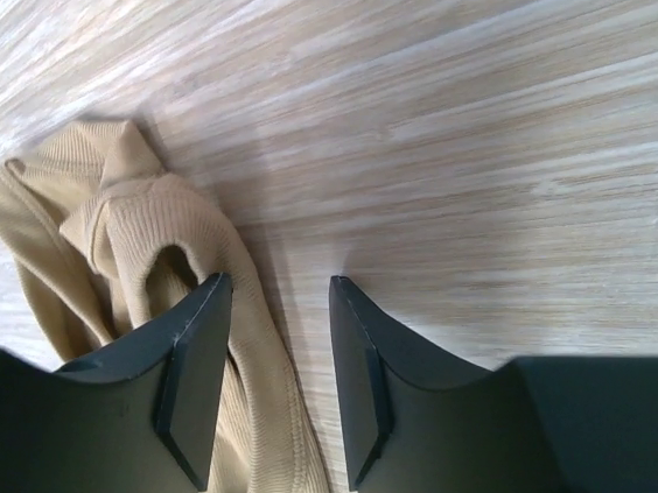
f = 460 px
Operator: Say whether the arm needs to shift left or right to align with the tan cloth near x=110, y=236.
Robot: left
